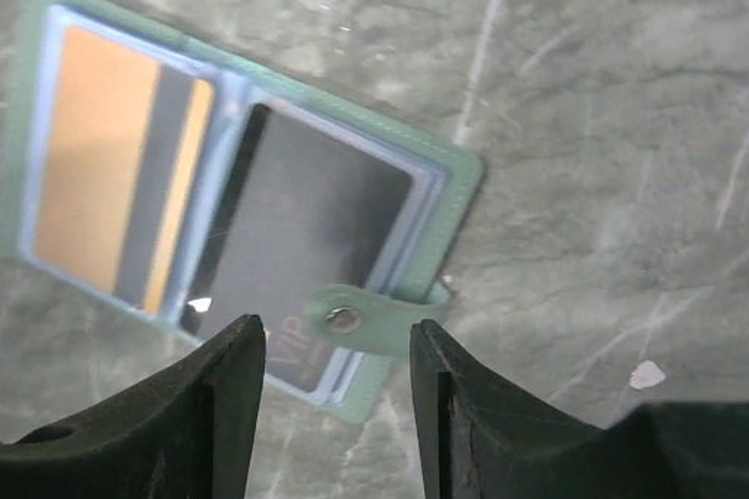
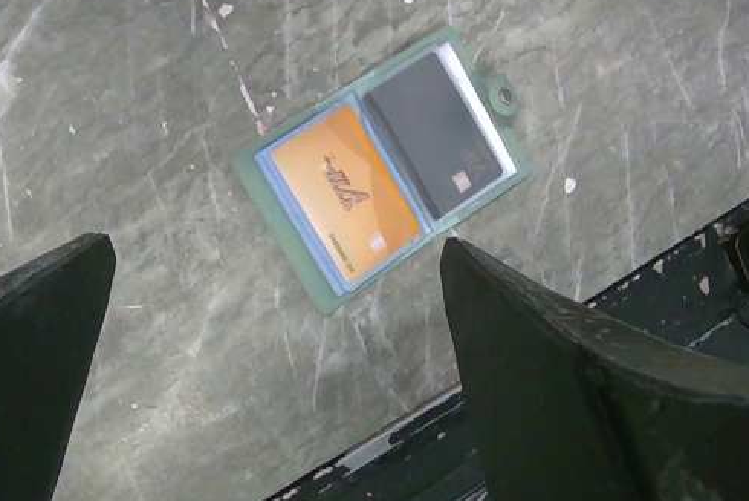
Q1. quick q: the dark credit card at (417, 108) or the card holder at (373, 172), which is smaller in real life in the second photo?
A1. The dark credit card

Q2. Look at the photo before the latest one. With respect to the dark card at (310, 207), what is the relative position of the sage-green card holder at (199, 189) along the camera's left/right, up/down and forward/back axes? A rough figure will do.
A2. Left by 0.04 meters, up by 0.01 meters, forward by 0.01 meters

